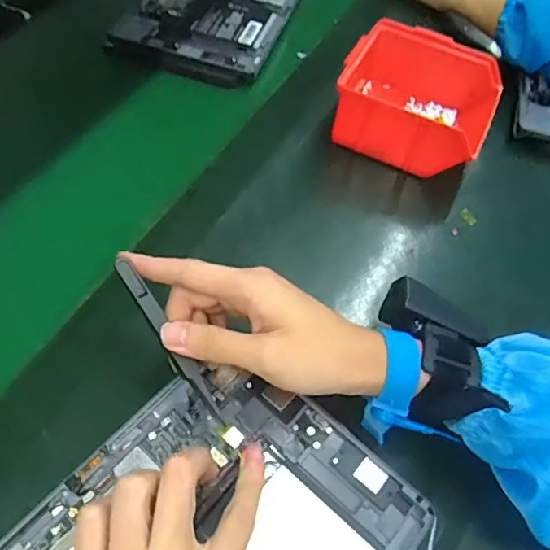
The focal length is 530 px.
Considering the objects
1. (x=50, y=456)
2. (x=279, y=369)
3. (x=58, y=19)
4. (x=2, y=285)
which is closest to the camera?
(x=279, y=369)

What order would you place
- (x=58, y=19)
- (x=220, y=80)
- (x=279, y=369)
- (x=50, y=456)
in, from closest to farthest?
1. (x=279, y=369)
2. (x=50, y=456)
3. (x=220, y=80)
4. (x=58, y=19)

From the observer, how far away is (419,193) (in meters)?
0.494

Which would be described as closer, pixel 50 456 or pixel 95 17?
pixel 50 456

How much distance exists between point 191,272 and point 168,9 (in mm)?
447

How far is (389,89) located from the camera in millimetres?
566

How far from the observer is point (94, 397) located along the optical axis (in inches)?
13.88

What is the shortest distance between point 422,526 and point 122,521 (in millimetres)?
169

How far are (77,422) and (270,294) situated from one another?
0.517 feet

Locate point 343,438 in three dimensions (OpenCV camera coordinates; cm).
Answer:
(4.2, 9.9, 32.2)

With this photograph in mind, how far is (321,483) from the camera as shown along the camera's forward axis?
30.8cm

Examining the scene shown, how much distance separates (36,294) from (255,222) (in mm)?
184

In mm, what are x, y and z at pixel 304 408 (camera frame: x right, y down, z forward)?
(18, 83, 329)

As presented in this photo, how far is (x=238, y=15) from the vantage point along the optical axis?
61.7cm

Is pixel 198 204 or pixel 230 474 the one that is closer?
pixel 230 474

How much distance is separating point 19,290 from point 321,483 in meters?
0.262

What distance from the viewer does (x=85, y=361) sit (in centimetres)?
36.4

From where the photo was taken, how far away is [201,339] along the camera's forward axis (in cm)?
29.3

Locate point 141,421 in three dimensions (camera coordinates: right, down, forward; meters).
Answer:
(-0.079, 0.088, 0.315)

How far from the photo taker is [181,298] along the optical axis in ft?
1.045

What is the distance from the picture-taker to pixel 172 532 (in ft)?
0.785

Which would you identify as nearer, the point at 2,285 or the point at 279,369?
the point at 279,369

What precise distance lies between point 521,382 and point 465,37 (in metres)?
0.491
